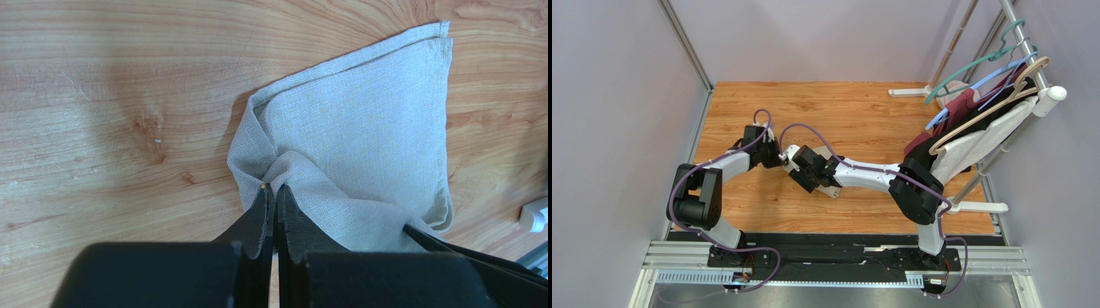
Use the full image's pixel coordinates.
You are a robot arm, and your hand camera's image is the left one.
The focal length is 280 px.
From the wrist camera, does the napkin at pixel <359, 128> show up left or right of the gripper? right
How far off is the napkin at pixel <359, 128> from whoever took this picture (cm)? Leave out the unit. 20.0
